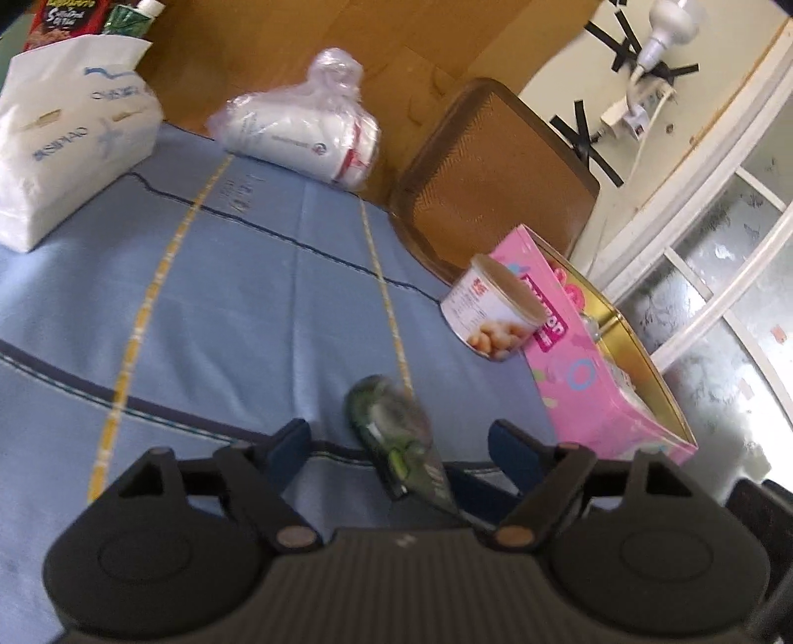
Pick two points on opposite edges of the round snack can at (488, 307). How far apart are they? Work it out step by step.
True size ≈ 7.5 cm
Edges: (458, 280), (525, 341)
Size in the image = √((525 − 458)² + (341 − 280)²) = 91 px
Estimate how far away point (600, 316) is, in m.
0.582
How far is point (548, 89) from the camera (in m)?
0.411
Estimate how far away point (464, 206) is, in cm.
47.2
